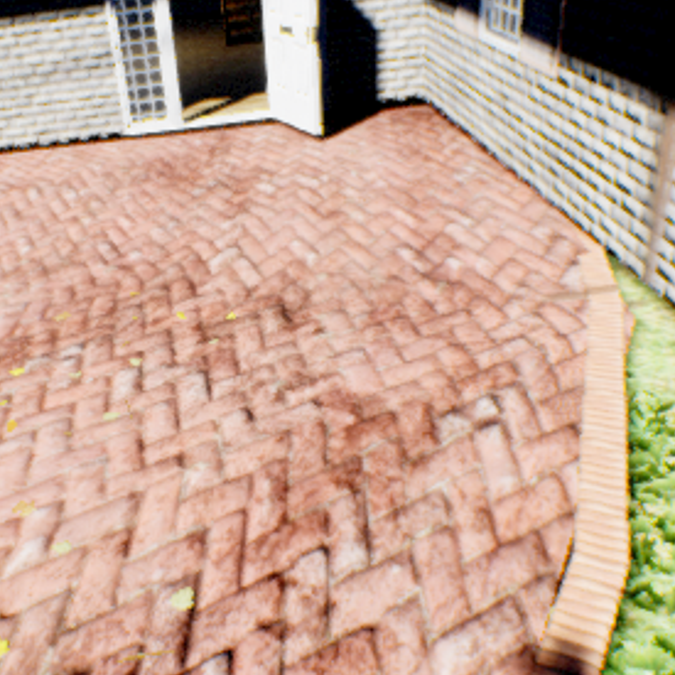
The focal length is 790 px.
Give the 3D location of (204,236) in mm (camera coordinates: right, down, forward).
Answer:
(-1148, -850, 6532)

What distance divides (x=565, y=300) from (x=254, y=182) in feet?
11.5

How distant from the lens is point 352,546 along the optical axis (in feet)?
11.0

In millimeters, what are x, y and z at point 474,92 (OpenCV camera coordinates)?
(1271, -2422, 8125)

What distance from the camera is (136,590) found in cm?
306

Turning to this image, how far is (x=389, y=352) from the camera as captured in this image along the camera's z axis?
4.79 metres

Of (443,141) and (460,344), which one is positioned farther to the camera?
(443,141)

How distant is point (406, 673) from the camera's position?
2.81 m

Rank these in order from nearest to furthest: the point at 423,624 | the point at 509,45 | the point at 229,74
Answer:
the point at 423,624, the point at 509,45, the point at 229,74

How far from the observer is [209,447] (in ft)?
12.8

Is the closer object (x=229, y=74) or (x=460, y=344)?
(x=460, y=344)

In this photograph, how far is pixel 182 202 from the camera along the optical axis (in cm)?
733

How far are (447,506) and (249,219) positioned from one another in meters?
3.92

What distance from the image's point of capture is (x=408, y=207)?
698cm

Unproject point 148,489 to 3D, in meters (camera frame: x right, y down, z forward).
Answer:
(-0.90, 0.72, 3.60)

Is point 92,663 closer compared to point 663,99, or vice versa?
point 92,663

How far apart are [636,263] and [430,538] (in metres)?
2.94

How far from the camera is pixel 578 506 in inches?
140

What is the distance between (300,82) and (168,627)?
7010mm

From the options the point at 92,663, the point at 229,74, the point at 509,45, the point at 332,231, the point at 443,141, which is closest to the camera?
the point at 92,663

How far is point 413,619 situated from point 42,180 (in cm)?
680

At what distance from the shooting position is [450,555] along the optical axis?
3.32m

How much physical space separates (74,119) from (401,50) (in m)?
4.00
